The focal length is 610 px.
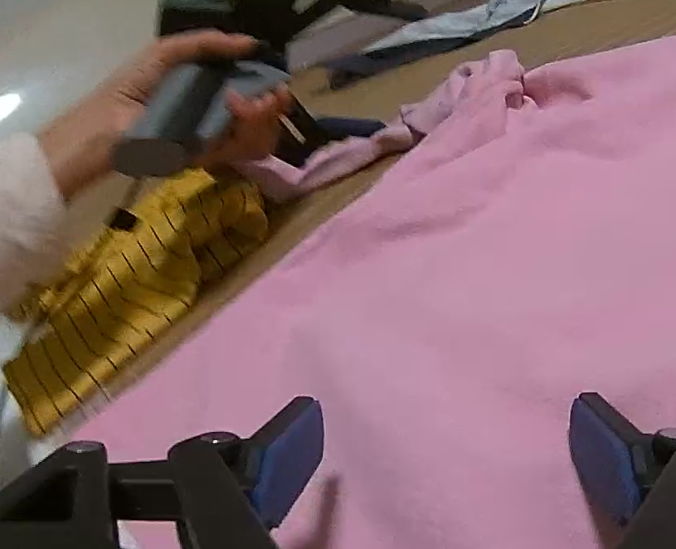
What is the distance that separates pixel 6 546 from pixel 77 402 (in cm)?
28.2

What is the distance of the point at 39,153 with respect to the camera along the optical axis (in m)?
0.318

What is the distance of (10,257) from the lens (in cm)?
31.5

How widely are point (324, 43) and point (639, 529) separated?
191.7 centimetres

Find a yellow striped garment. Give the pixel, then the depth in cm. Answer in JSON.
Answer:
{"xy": [133, 284], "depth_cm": 37.8}

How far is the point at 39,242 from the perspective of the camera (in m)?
0.322

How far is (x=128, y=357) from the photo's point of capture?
0.339m

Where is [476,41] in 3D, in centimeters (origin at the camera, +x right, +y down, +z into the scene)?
(20.7, -36.6, 90.2)

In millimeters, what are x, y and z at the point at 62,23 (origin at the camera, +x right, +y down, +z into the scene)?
(-780, -671, 1486)

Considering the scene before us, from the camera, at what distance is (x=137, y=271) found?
0.381 metres

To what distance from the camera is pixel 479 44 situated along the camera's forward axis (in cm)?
86.0

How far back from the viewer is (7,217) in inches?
12.11

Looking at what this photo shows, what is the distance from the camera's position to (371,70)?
3.275 feet

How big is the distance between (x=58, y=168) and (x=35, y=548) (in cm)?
29.9
